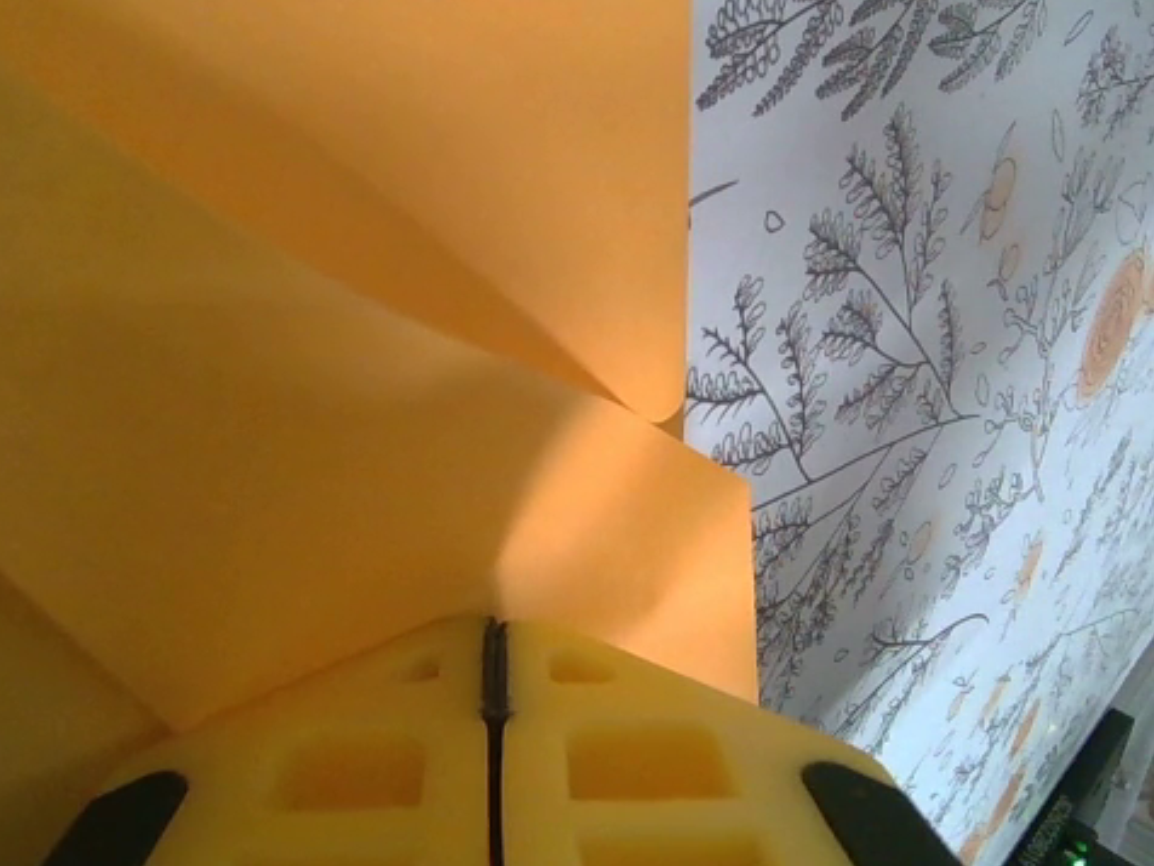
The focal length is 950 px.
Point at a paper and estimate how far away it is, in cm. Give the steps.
Position in the image: (241, 474)
Edge pixels: (34, 602), (249, 236)
Size in pixels = sqrt((249 - 34)^2 + (602 - 236)^2) = 424 px
Real size ≈ 2.7 cm
Distance = focal length * real size / size in pixels = 950 * 2.7 / 424 = 6.0 cm
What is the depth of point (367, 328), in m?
0.070
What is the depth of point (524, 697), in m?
0.074
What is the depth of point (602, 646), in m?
0.082
